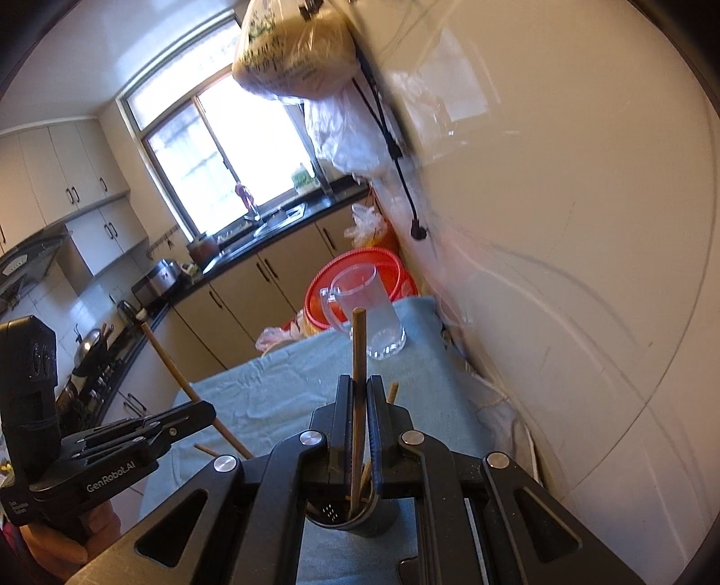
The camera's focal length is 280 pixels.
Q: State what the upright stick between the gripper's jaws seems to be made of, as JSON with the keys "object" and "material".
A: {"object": "upright stick", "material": "wood"}
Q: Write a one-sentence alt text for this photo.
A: A black gripper reaches toward a wooden stick in a dark holder on a cloth-covered table, with a kitchen counter and window behind.
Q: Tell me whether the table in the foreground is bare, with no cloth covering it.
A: No, a blue cloth covers it.
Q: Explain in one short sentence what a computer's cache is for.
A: A cache keeps frequently used data close at hand so the computer can get it faster.
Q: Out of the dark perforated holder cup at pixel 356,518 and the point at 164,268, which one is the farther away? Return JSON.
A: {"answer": "point at 164,268"}
